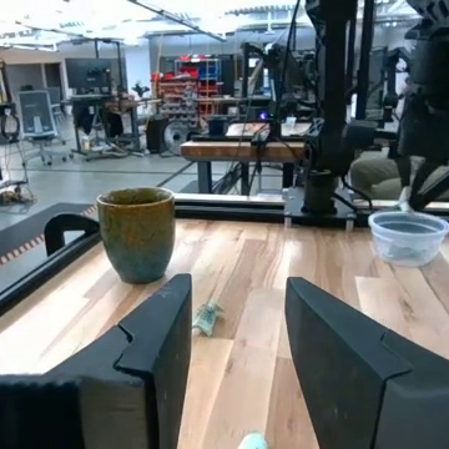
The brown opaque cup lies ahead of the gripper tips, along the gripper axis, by 37.8 cm.
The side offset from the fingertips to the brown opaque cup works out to 9.9 cm left.
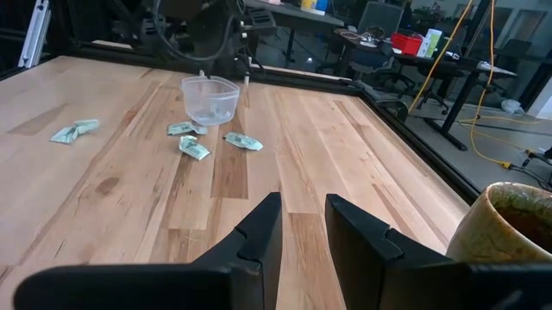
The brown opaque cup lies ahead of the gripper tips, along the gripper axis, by 5.4 cm.
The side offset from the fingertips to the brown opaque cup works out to 13.3 cm right.
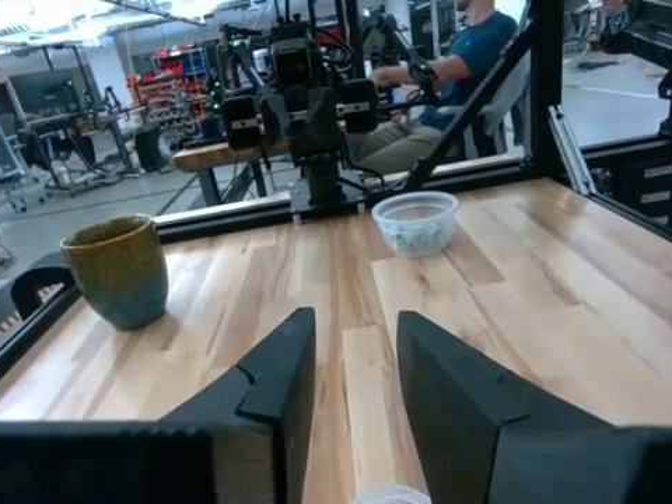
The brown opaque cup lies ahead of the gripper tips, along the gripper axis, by 35.2 cm.
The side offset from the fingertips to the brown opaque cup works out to 23.0 cm left.
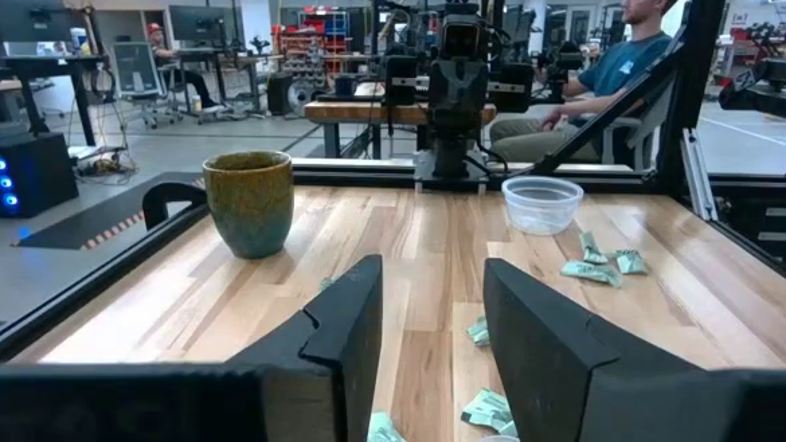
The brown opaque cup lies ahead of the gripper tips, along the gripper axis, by 36.3 cm.
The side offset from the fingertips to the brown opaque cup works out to 17.7 cm left.
